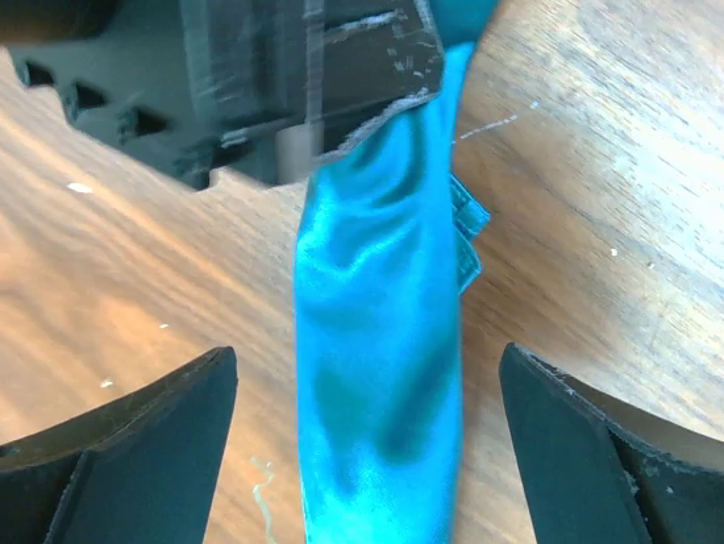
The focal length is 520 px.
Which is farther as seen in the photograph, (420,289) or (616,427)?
(420,289)

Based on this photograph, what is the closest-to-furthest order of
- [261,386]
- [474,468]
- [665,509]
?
1. [665,509]
2. [474,468]
3. [261,386]

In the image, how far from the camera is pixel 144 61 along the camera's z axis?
0.253ft

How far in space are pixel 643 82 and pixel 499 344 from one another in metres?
0.092

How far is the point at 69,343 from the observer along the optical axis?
240mm

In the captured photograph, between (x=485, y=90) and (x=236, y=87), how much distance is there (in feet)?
0.369

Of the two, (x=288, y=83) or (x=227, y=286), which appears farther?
(x=227, y=286)

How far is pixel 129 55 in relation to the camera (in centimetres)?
7.9

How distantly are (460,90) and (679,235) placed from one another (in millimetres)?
81

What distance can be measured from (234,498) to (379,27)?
0.661 feet

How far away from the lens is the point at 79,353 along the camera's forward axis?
0.785 feet

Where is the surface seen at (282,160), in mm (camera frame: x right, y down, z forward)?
(-12, -17, 79)

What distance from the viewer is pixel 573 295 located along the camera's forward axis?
168 mm

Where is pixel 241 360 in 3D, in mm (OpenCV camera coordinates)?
(-50, 36, 213)

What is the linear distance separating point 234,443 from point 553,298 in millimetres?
146

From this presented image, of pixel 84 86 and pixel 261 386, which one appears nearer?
pixel 84 86

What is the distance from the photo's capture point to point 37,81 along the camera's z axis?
10.9 cm

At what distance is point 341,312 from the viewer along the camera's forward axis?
166 mm

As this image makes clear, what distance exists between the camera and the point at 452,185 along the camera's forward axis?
0.556 ft

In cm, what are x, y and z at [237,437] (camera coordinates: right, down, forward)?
(-5.4, 7.2, 22.2)

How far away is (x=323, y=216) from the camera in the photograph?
162 millimetres

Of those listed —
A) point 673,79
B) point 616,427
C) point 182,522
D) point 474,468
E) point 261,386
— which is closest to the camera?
point 616,427

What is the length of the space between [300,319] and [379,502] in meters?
0.067
